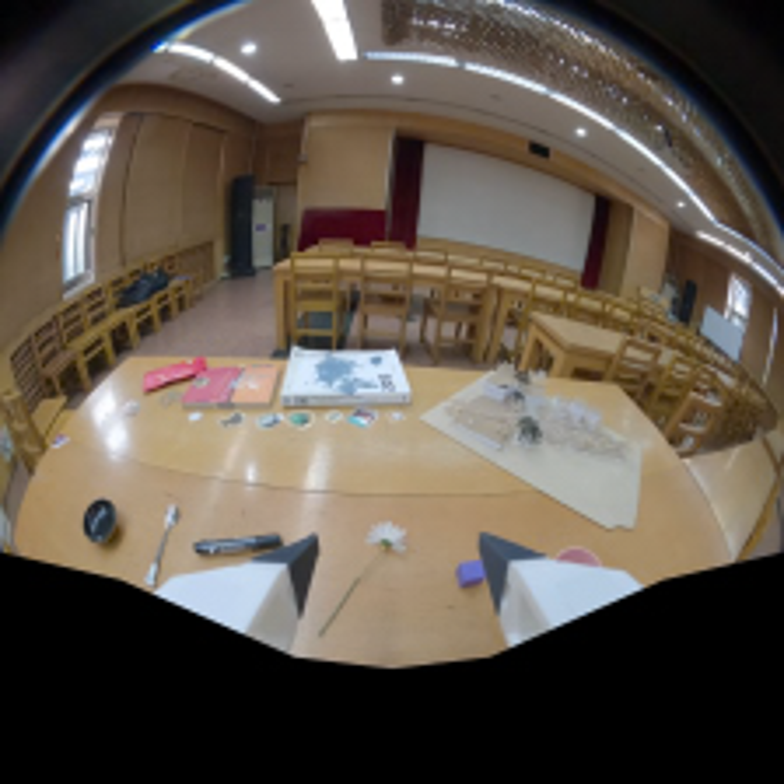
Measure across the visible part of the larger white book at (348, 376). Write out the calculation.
True size ≈ 28.1 cm
Endpoints: (285, 376), (404, 376)
Size in pixels = 404 - 285 = 119 px
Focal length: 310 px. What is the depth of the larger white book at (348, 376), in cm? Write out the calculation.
Distance = focal length · true size / size in pixels = 310 · 28.1 / 119 = 73.2 cm
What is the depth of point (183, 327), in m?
2.842
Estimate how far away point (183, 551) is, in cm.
32.0
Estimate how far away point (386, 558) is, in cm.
37.6
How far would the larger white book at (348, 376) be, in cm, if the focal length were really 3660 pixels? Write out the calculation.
Distance = focal length · true size / size in pixels = 3660 · 28.1 / 119 = 864.3 cm
